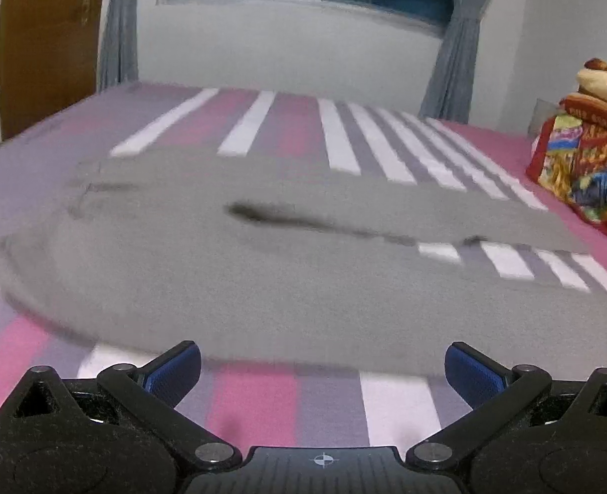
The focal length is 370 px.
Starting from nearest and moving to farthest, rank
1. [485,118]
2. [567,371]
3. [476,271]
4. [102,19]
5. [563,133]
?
[567,371] → [476,271] → [563,133] → [102,19] → [485,118]

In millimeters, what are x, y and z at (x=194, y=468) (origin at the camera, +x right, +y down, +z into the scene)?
(-21, 40, 57)

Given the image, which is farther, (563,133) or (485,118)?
(485,118)

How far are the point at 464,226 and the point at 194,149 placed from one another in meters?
0.469

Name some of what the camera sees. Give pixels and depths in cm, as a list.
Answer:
- striped bed (255, 409): 21.7 cm

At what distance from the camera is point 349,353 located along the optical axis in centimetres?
27.0

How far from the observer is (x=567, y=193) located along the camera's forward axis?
0.736 metres

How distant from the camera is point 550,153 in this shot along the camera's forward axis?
829mm

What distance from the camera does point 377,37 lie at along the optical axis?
1.750m

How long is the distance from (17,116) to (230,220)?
2.369m

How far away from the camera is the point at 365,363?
26.4 centimetres

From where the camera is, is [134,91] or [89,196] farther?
[134,91]

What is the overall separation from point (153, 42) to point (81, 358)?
1.995 meters

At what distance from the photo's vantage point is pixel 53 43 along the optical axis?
1.563 meters

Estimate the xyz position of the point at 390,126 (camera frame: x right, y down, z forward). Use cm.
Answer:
(24.3, -34.2, 100.0)

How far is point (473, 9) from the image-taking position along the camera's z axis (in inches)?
60.98

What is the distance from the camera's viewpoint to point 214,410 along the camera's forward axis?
0.696ft

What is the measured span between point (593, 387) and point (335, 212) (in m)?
0.417
